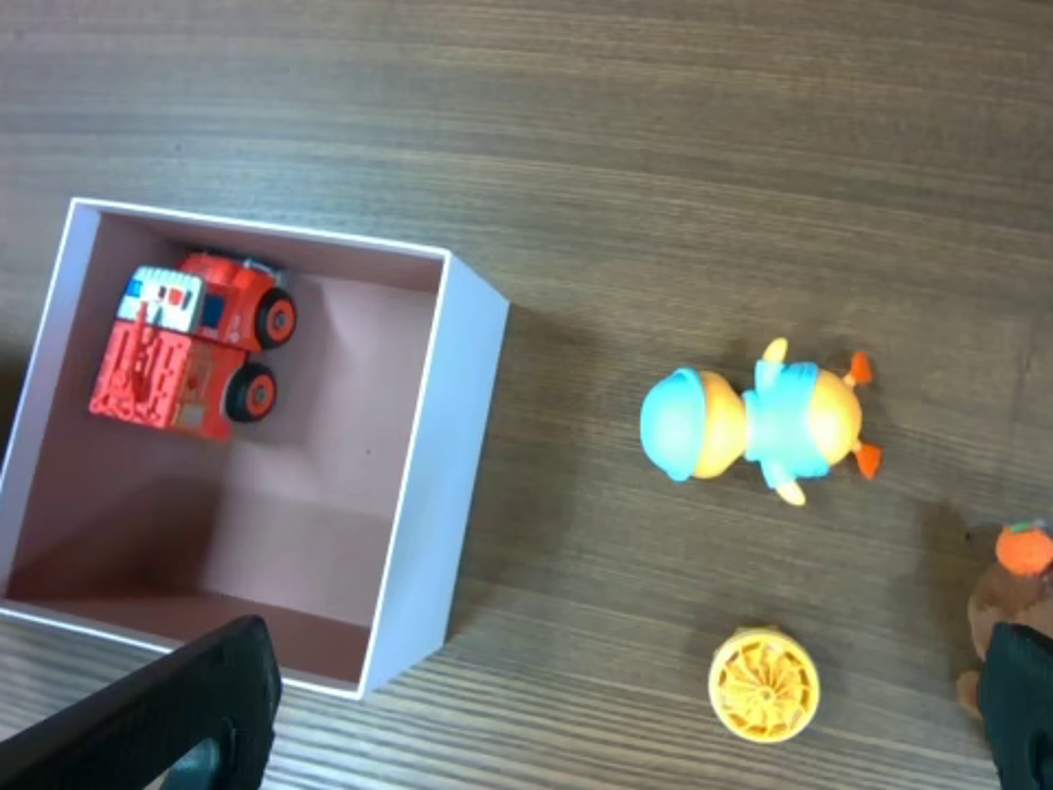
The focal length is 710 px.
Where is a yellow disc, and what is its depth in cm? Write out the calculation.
Position in the image: (764, 687)
Edge pixels: (723, 646), (804, 726)
Size in the image = √((804 - 723)² + (726 - 646)²) = 114 px
Physical size ≈ 5.2 cm
Distance = focal length · physical size / size in the image = 710 · 5.2 / 114 = 32.4 cm
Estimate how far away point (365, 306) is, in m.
0.404
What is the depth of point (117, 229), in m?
0.353
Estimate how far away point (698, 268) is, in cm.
38.7
